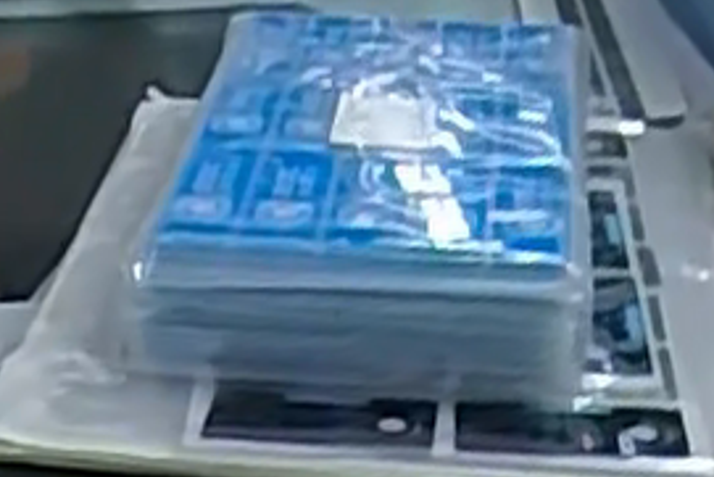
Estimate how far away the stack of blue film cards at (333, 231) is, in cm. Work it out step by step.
Opposite edges: (131, 266), (592, 266)
Physical size ≈ 13.9 cm
Size in the image = 592 - 131 = 461 px
Focal length ≈ 1770 px
Depth = focal length * physical size / size in the image = 1770 * 13.9 / 461 = 53.4 cm
